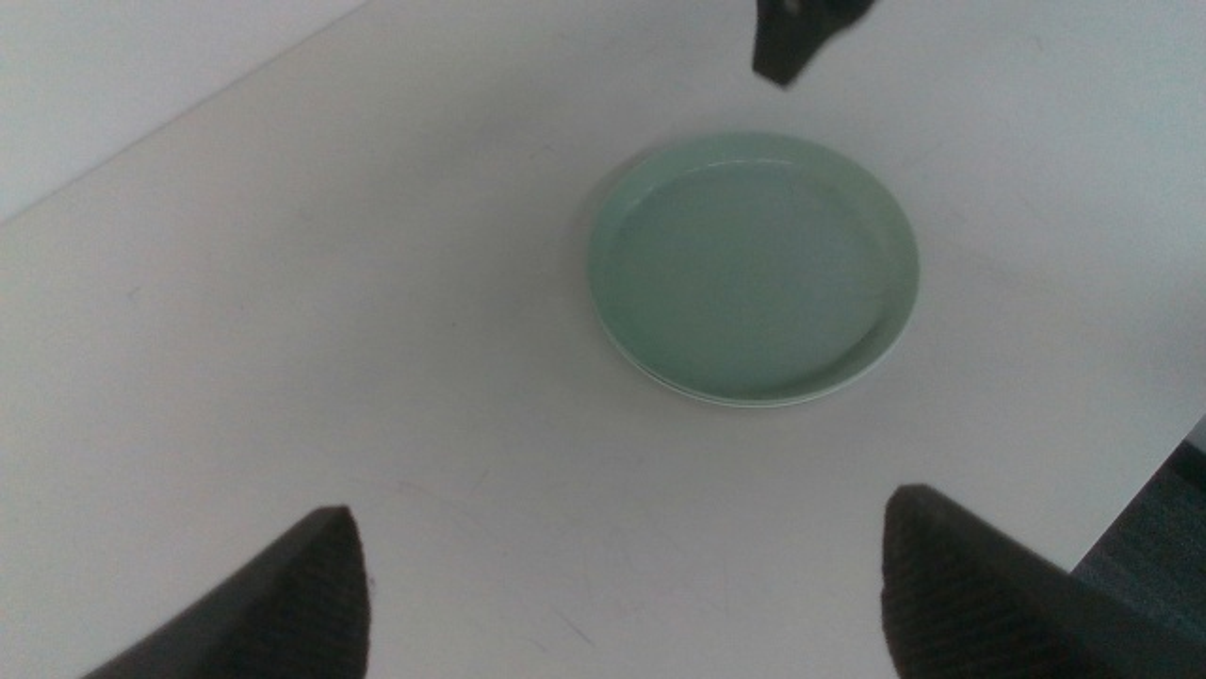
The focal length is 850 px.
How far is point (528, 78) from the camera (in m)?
0.638
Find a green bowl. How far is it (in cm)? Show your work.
Location: (750, 263)
Edge pixels: (588, 269), (918, 269)
Size in pixels = 918 − 588 = 330 px
Real size ≈ 19.5 cm
Depth = focal length × real size ÷ size in pixels = 850 × 19.5 ÷ 330 = 50.2 cm
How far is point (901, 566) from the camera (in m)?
0.112
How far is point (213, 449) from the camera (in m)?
0.483
